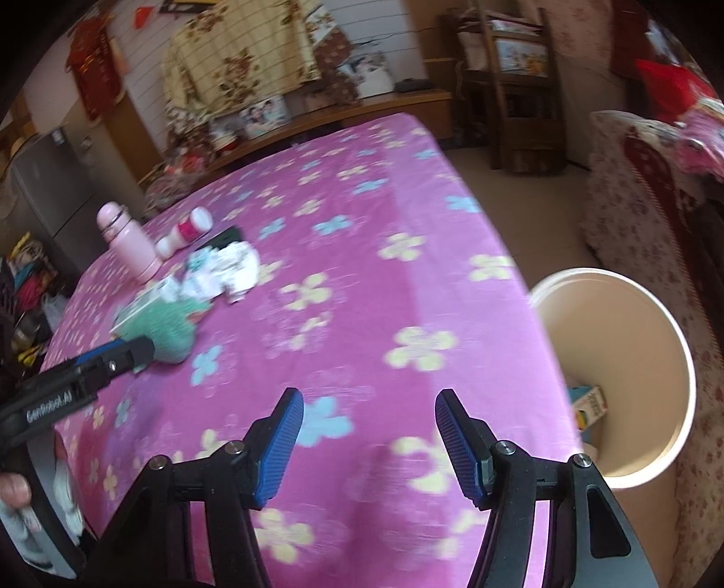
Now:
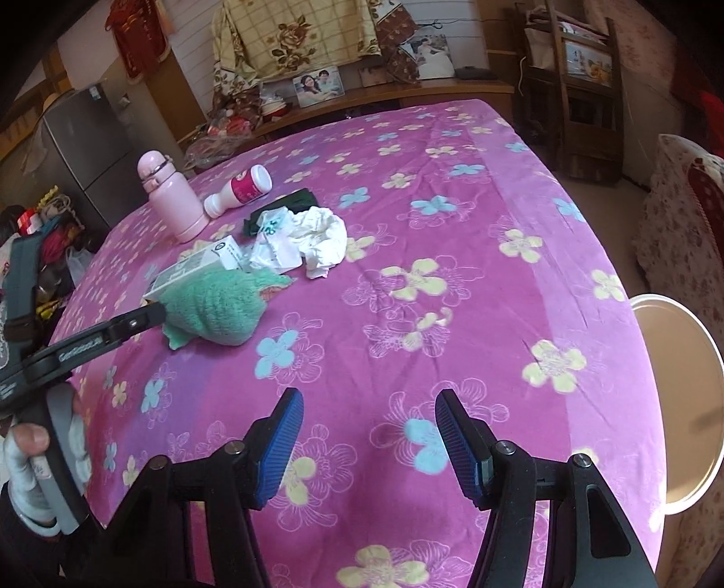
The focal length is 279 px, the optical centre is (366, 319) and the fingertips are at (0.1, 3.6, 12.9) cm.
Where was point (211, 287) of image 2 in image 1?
[154, 317]
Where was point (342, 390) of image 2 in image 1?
[247, 386]
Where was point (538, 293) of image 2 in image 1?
[409, 286]
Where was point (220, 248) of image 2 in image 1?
[162, 285]
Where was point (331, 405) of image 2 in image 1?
[239, 398]
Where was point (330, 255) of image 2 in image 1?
[243, 282]
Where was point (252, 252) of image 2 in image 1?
[183, 287]
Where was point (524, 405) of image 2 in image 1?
[389, 385]
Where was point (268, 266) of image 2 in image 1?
[194, 297]
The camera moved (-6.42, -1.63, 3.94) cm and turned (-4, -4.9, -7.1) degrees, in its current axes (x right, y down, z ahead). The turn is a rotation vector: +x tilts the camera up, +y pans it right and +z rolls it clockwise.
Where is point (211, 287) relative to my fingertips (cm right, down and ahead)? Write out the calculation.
Same point in image 1: (154, 317)
Lens distortion: too large to triangulate
Depth ≈ 17.7 cm
Right of the camera ≈ -11.1 cm
Down from the camera ≈ -2.3 cm
Offset = (right, down, depth) − fingertips = (-11.1, -2.3, 17.7) − (0.1, 3.6, 12.9) = (-11.2, -5.9, 4.8) cm
Between the fingers? no
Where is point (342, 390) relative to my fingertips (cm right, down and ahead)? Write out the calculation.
Same point in image 1: (247, 386)
Lens distortion: too large to triangulate
Depth ≈ 16.6 cm
Right of the camera = (x − centre x) × depth / focal length = (342 − 366) × 16.6 / 279 = -1.4 cm
Down from the camera = (y − centre y) × depth / focal length = (390 − 319) × 16.6 / 279 = 4.2 cm
Offset = (right, down, depth) − fingertips = (-1.4, 4.2, 16.6) − (0.1, 3.6, 12.9) = (-1.5, 0.6, 3.7) cm
Between the fingers? no
